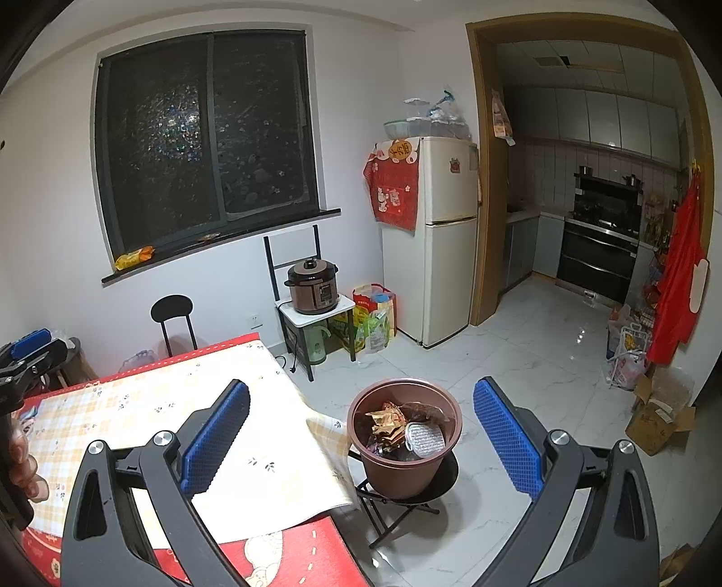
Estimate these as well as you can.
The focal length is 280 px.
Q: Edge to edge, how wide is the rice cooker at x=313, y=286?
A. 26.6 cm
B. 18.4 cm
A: A
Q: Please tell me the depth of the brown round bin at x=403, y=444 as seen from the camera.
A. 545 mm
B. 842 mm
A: A
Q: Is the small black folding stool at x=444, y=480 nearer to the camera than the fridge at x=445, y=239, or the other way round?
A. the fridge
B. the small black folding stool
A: B
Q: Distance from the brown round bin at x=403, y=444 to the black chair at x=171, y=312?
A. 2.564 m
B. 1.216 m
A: B
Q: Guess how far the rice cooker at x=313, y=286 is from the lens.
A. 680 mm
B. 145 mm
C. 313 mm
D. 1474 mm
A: D
